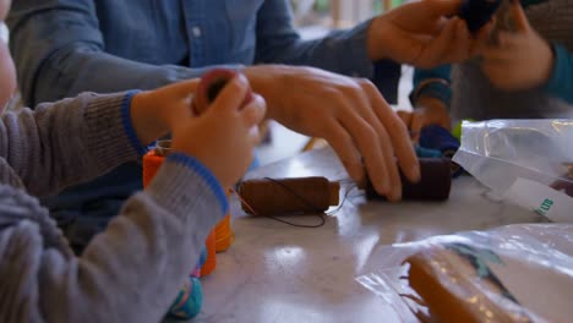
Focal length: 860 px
### Width across the thread on spool @ 293,196, please. Answer in a sentence.
That'd be about 4.0 cm.

### what length is the thread on spool @ 293,196
Tell me briefly.
close to 10.0 cm

